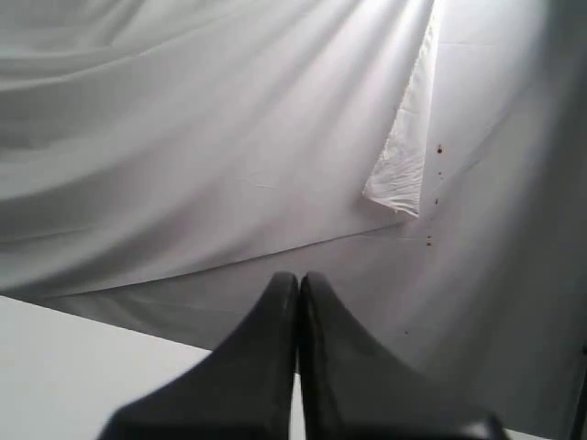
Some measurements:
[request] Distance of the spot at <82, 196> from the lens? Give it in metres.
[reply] Close to 1.198 m.
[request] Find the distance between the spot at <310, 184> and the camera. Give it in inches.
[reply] About 42.9 in from the camera.
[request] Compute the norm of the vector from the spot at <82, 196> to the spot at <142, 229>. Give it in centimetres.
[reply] Roughly 18.7 cm.
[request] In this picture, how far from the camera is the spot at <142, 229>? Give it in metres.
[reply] 1.178 m.
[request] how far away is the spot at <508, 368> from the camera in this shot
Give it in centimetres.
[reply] It's 105.6 cm away.
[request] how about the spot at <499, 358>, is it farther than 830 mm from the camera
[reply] Yes
